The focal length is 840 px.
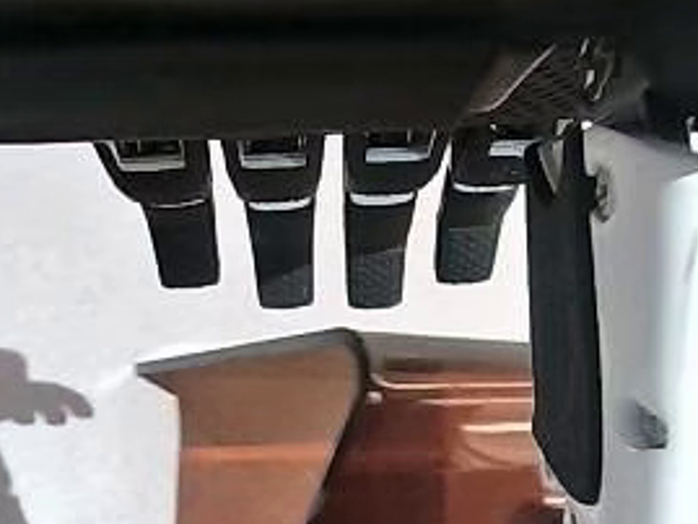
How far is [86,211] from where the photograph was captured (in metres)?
0.684

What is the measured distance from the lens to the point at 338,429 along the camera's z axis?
393 mm

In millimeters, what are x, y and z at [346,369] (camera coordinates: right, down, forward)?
(-1, 52, 396)

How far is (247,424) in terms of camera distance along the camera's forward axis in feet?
2.309

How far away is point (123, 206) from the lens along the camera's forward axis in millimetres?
704

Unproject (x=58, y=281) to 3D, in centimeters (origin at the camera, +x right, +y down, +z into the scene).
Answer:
(-22.7, 1.6, 65.1)

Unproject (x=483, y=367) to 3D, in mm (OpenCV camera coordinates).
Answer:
(69, 54, 419)

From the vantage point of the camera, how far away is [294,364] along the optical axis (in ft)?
1.447

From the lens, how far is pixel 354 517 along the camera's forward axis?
0.426 metres

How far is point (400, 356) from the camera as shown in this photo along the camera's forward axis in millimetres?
390

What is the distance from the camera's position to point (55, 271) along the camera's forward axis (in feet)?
2.138

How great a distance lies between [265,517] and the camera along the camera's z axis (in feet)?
2.246
